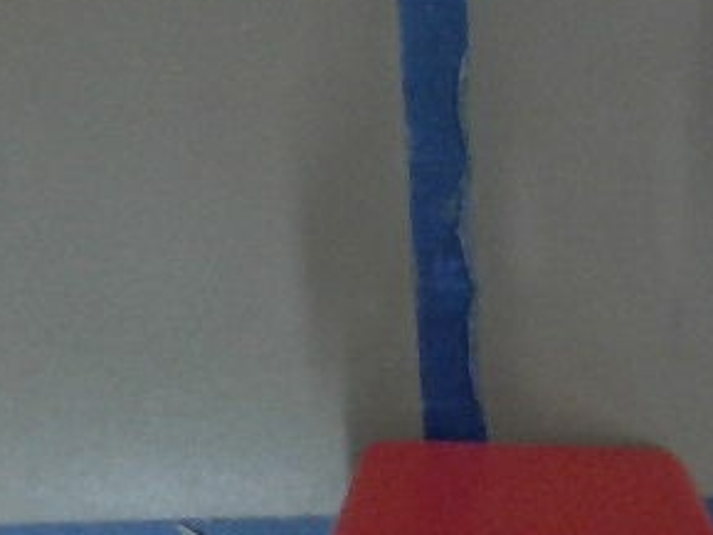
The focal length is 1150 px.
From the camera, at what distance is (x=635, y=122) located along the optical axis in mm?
166

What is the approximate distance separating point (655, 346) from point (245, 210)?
0.065m

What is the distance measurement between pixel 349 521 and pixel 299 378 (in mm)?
39

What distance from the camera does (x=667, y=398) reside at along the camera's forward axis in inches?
6.75

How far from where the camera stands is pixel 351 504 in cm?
14.9

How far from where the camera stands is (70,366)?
0.184m

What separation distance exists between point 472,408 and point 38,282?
0.229 feet

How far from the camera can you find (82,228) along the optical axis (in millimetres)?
180

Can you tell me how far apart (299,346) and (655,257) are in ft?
0.183

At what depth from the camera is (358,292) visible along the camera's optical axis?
6.90 inches

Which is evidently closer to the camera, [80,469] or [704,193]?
[704,193]

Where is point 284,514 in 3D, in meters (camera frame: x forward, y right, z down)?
(0.183, -0.011, 0.039)

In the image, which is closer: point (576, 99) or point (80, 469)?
point (576, 99)

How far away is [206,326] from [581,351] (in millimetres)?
58

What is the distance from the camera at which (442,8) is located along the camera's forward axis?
0.167 meters

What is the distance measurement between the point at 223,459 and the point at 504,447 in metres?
0.045

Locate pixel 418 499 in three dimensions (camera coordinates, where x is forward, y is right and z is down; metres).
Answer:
(0.150, 0.008, 0.031)

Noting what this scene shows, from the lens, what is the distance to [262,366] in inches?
7.06

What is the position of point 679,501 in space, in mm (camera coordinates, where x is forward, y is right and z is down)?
(148, 43, 31)

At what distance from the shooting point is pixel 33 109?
177mm
